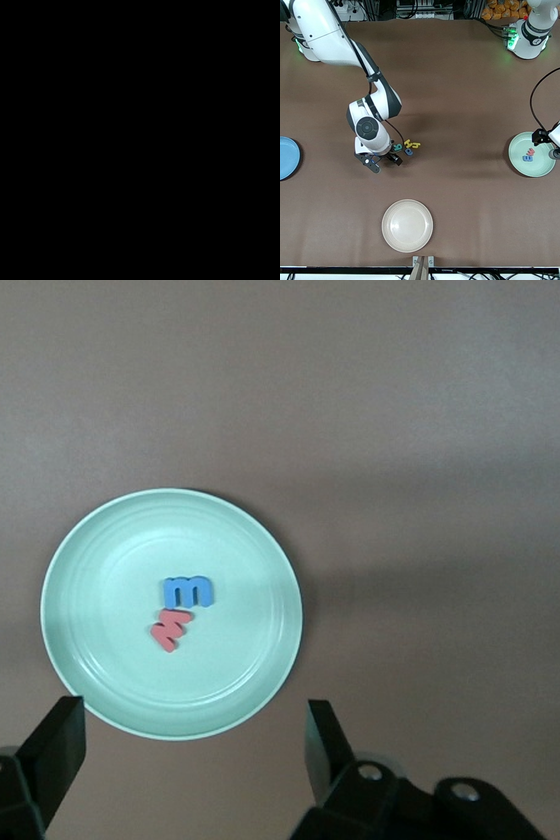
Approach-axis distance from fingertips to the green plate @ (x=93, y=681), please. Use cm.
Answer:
22 cm
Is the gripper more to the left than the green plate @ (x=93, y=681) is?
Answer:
no
